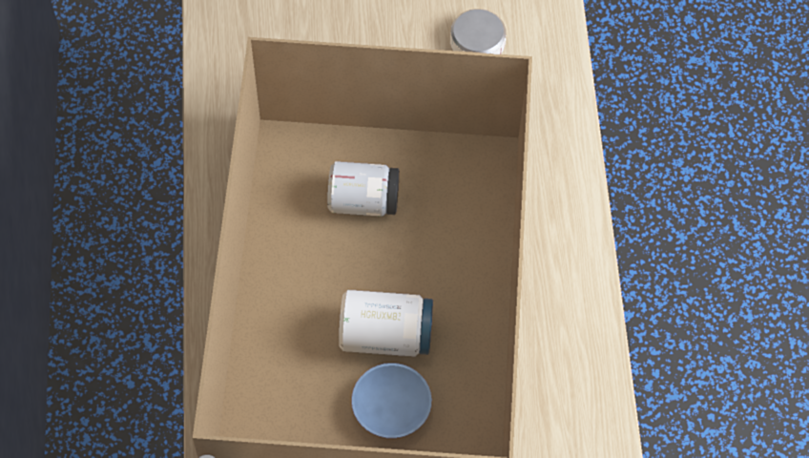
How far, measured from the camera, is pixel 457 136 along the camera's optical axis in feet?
8.733

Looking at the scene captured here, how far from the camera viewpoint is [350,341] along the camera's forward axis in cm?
243.8

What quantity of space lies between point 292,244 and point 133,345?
0.881 meters

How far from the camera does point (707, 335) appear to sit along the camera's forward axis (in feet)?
11.092

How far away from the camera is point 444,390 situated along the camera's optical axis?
2471 mm

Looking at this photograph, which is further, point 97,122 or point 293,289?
point 97,122

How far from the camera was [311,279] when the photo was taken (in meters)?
2.549

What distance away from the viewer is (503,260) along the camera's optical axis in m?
2.567

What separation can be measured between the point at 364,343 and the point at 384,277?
0.145 m

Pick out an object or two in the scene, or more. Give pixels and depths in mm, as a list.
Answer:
- can (478,32): 2710 mm

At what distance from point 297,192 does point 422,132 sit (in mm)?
213

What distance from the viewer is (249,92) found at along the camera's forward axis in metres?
2.509

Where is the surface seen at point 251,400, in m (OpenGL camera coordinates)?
(-0.213, -0.238, -2.461)

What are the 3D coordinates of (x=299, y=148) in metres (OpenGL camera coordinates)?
(-0.158, 0.121, -2.649)

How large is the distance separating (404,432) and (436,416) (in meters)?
0.059

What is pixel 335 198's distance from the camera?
2.544 m

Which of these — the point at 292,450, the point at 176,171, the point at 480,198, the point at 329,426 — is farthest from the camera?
the point at 176,171

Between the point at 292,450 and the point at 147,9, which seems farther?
the point at 147,9
